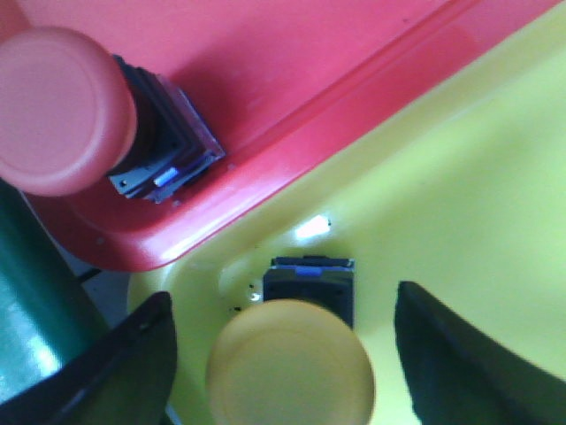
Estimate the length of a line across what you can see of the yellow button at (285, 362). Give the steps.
Actual span ≈ 3.6 cm
Edges: (209, 362), (370, 362)
Span in pixels = 370 - 209 = 161 px
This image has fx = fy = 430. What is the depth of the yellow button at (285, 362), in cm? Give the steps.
Distance from the camera = focal length * actual span / span in pixels = 430 * 3.6 / 161 = 9.6 cm
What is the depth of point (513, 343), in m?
0.162
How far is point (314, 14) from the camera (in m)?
0.166
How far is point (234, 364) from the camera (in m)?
0.097
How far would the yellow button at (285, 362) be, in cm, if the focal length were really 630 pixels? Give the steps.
Distance from the camera = focal length * actual span / span in pixels = 630 * 3.6 / 161 = 14.1 cm
